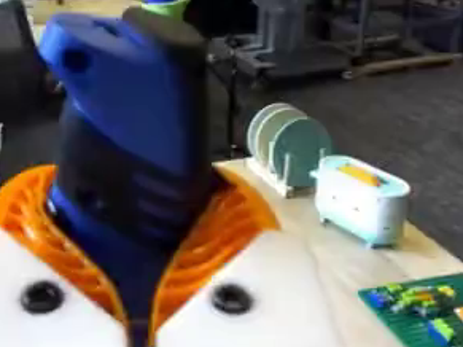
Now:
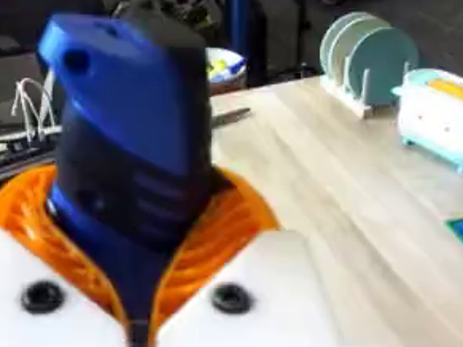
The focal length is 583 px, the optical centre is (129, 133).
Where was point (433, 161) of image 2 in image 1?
[346, 238]
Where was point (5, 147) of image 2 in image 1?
out of view
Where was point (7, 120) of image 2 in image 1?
out of view
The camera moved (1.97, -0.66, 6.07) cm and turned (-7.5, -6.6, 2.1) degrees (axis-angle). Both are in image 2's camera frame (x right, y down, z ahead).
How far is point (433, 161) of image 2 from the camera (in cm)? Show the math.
In image 1: (346, 238)
Lens distortion: small
Corrected for the turn = (346, 238) rotated by (7.5, 6.6, -2.1) degrees = (425, 154)
Parallax in x = 425 - 433 = -8 px, too small to triangulate
Depth by eye ≈ 77.9 cm
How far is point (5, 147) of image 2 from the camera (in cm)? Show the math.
In image 1: out of view, so can't triangulate
Depth by eye ≈ 88.5 cm
